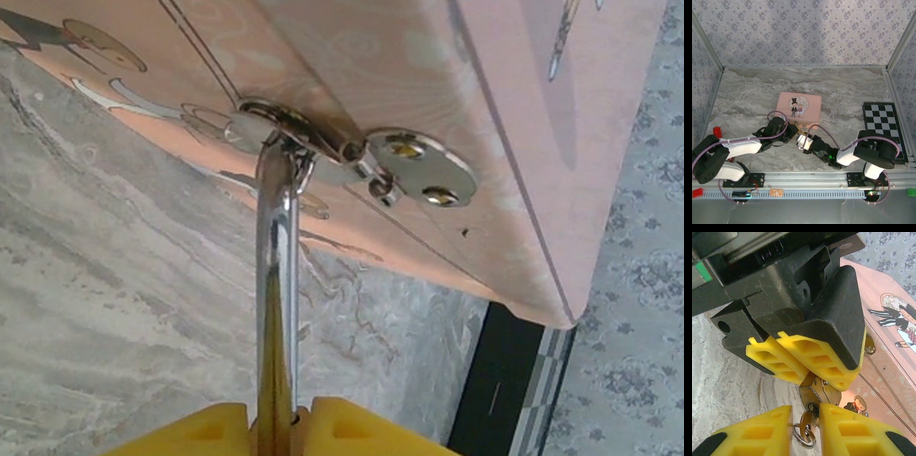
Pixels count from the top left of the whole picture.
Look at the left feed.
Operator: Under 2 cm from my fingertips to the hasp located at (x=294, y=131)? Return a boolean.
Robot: false
